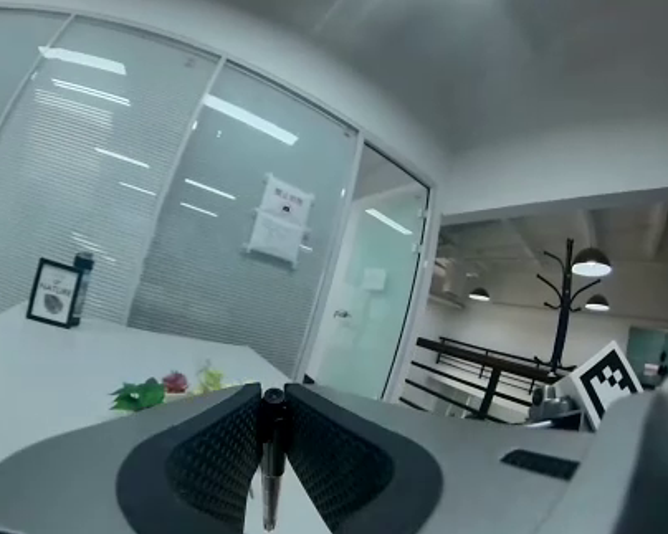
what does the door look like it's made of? Glass, with a frame
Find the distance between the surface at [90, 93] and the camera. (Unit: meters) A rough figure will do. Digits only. 0.8
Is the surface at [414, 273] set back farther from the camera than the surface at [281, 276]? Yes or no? Yes.
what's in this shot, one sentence A gripper holds a slim dark pen-like object near a white table in an office, with glass partitions, a glass door and a coat stand behind.
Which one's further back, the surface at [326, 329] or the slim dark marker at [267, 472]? surface at [326, 329]
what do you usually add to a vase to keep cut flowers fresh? Water
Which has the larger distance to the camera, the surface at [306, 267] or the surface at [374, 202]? surface at [374, 202]
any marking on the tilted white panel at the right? It has a black-and-white square pattern like a fiducial marker.
